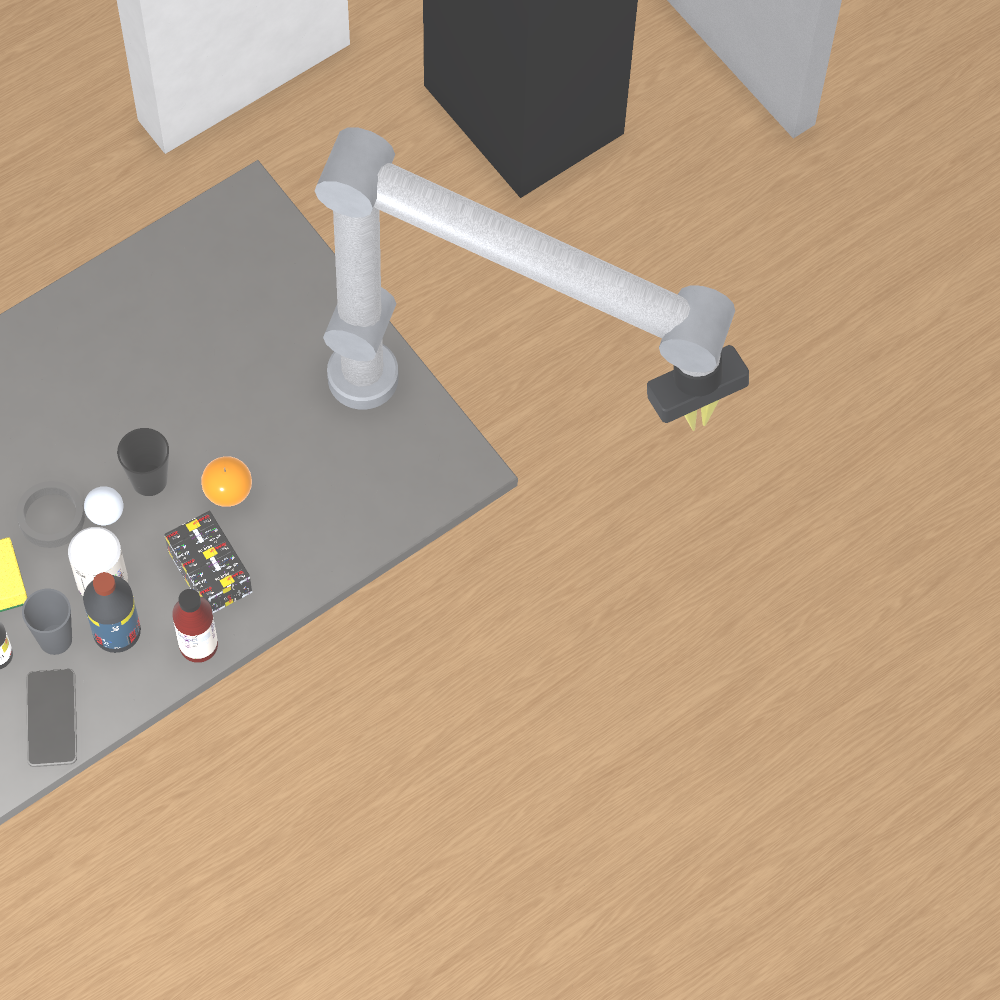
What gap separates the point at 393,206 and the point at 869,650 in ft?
5.412

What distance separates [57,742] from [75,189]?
1694 mm

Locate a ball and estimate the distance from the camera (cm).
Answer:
[103,505], 407.9 cm

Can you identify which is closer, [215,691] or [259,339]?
[259,339]

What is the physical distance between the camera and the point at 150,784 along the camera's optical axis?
15.959ft

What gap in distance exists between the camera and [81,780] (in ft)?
15.962

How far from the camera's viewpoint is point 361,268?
3879 mm

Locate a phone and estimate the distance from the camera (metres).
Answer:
(51, 717), 3.987 metres

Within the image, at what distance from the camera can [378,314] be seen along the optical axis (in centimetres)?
402.9

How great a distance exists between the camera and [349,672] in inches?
195.27

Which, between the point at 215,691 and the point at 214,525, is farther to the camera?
the point at 215,691

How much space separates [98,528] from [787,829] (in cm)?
145.5

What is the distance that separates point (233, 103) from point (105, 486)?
150.8cm

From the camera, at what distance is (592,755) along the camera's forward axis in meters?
4.901

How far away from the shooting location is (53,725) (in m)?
3.981

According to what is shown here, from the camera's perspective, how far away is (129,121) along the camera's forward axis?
17.857 feet

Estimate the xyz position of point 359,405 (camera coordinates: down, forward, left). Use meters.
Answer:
(-0.140, 4.199, 0.208)

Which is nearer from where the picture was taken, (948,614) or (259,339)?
(259,339)

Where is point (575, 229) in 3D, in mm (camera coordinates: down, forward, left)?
(-512, 5356, -143)
